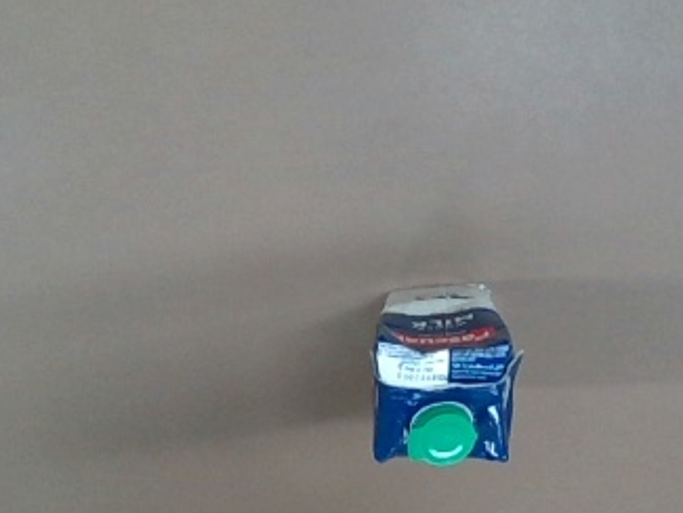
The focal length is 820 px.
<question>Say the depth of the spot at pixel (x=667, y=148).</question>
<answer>22.0 in.</answer>
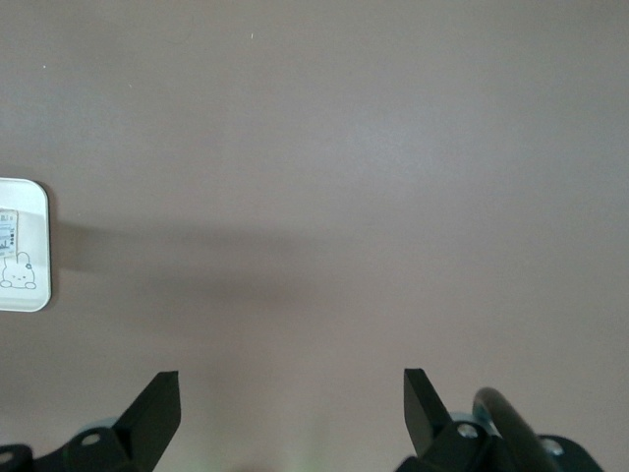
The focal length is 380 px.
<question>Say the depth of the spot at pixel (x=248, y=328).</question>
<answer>25.4 in.</answer>
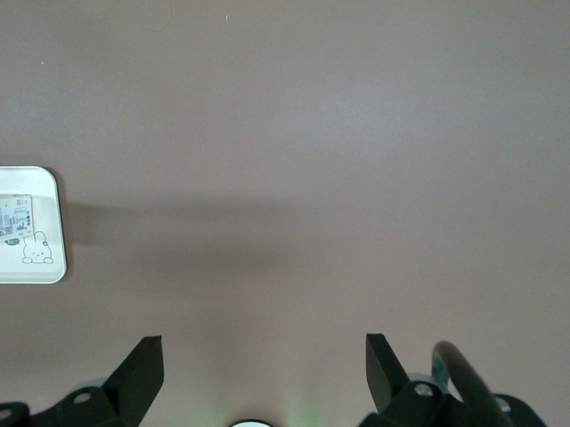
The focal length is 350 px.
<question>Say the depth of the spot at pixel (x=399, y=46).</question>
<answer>22.1 in.</answer>
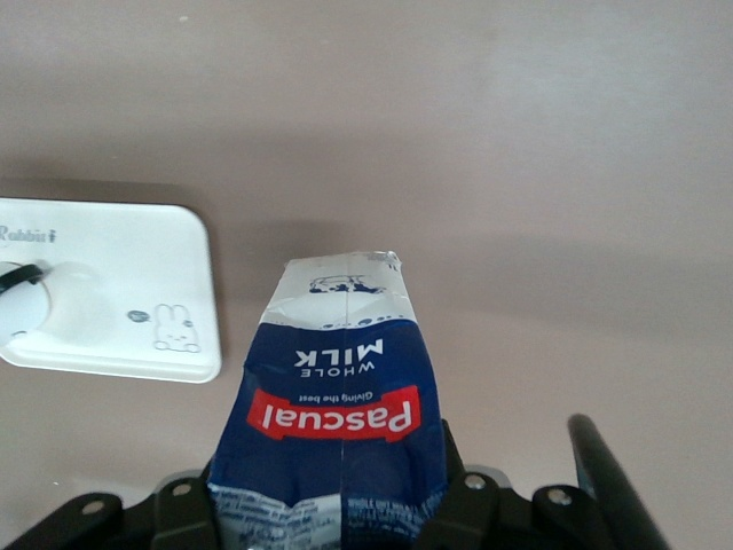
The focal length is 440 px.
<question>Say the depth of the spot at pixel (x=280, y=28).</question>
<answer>15.9 in.</answer>
